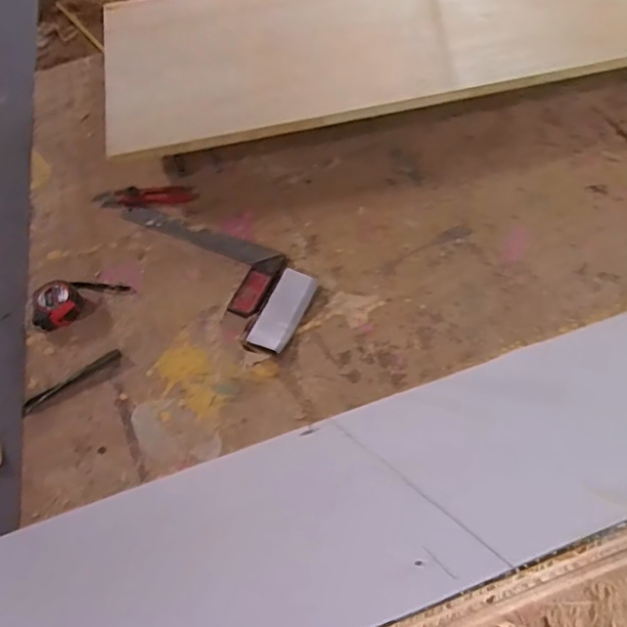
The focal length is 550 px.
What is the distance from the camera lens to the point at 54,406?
757 millimetres

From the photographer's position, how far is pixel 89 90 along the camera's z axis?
1.128 meters

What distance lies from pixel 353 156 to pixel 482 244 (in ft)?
0.957

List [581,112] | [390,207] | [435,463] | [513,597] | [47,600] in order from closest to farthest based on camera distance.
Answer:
[513,597]
[435,463]
[47,600]
[390,207]
[581,112]

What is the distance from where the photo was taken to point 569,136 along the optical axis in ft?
3.411

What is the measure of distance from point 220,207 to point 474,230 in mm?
426

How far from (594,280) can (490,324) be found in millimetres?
185

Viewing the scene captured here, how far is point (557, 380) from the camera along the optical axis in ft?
1.735

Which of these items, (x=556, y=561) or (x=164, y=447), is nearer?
(x=556, y=561)

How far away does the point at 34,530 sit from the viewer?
0.674 m

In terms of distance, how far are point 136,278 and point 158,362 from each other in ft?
0.533

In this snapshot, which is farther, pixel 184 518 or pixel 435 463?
pixel 184 518

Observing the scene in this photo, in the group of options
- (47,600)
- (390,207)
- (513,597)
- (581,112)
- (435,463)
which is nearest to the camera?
(513,597)

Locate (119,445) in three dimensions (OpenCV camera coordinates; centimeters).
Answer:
(-25.9, 17.7, 72.5)

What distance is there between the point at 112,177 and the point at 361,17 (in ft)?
2.185

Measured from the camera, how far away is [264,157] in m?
1.022

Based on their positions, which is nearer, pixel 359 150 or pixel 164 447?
pixel 164 447

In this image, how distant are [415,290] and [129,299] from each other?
44.1 cm

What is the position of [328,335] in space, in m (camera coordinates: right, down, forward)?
(0.021, 0.032, 0.805)

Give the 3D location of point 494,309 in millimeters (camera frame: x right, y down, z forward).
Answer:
(271, -5, 828)

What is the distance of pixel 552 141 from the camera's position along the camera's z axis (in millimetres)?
1042

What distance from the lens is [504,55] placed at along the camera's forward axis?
1.039 metres

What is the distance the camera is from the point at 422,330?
2.648 feet
